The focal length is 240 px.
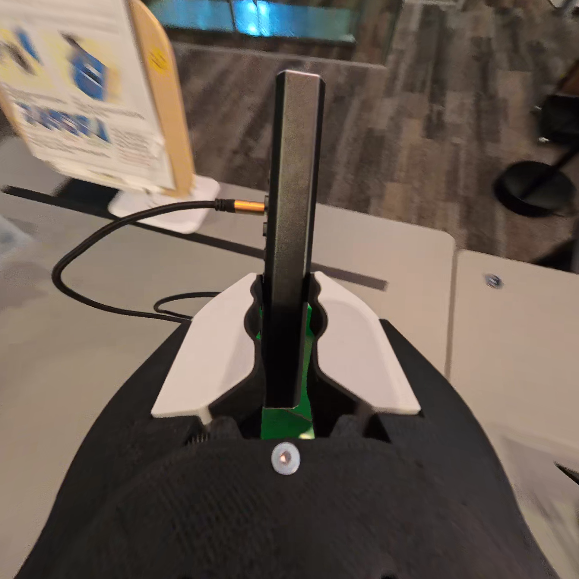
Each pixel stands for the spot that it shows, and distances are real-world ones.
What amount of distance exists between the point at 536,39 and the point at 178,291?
143.69 inches

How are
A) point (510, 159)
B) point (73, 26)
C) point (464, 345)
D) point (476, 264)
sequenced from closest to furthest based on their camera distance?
point (73, 26), point (464, 345), point (476, 264), point (510, 159)

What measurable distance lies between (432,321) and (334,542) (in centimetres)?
49.3

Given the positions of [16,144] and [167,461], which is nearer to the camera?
[167,461]

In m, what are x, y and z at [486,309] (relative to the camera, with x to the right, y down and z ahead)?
(0.398, 0.040, 0.489)

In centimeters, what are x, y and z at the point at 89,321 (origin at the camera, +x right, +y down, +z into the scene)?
(-38.7, 6.2, 47.1)

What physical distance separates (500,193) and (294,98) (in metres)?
1.86

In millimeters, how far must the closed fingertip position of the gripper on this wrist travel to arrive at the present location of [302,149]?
67

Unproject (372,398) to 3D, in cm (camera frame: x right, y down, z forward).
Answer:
(2.3, 3.0, 6.6)

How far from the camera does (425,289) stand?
481 millimetres

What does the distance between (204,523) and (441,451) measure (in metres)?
0.05

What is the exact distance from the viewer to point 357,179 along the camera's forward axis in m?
1.55

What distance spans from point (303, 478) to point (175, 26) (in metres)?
3.75

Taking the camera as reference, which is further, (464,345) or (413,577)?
(464,345)

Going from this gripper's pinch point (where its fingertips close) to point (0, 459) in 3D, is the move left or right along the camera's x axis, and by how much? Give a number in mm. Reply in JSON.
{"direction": "left", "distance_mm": 454}

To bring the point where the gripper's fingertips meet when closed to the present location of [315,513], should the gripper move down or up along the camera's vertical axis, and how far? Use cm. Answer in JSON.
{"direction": "down", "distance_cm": 4.6}

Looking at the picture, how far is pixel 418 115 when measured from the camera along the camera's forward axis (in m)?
1.78

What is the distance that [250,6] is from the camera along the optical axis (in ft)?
8.24

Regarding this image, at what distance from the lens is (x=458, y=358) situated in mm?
452

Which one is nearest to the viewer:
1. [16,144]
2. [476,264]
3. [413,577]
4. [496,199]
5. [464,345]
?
[413,577]

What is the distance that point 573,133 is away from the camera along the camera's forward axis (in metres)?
1.49

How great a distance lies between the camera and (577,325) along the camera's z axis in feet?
1.54

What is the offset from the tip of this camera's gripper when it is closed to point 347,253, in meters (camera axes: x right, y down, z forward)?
(0.125, -0.070, 0.373)

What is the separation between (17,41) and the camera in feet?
1.06

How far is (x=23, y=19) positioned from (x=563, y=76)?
3.24m

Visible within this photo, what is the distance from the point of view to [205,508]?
4.3 centimetres

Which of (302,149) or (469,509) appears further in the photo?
(302,149)
